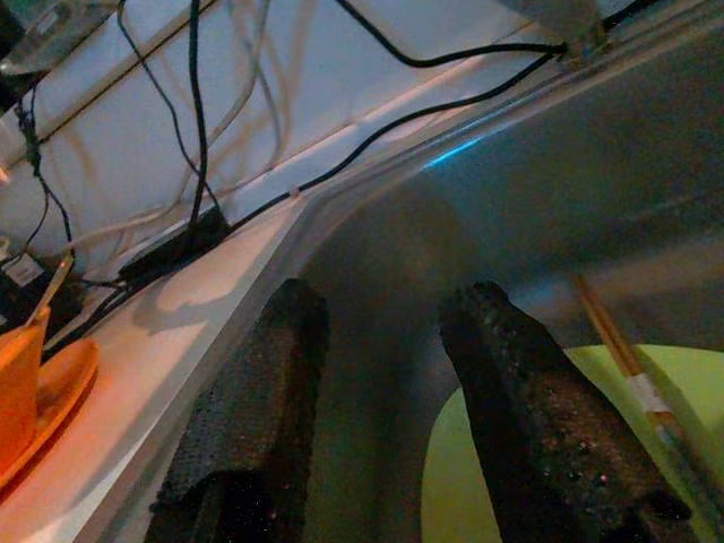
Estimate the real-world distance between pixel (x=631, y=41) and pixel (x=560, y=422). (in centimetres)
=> They're about 35.3 centimetres apart.
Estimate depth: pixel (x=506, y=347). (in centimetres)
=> 7.4 centimetres or so.
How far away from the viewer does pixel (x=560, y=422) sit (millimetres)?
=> About 60 millimetres.
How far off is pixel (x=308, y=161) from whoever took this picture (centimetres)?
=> I'd say 47.9 centimetres.
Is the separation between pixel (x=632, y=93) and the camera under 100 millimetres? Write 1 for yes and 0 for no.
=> 0
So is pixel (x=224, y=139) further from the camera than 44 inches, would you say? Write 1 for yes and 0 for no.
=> 0
